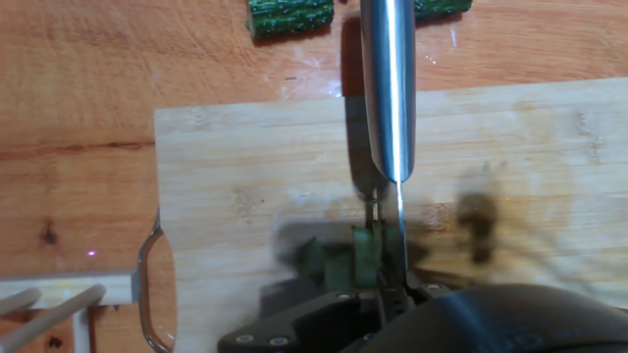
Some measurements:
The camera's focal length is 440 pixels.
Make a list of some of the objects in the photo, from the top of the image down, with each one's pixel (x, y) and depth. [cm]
wooden cutting board: [241, 186]; 28.9 cm
green cucumber piece: [367, 243]; 28.5 cm
wooden rack: [65, 295]; 28.9 cm

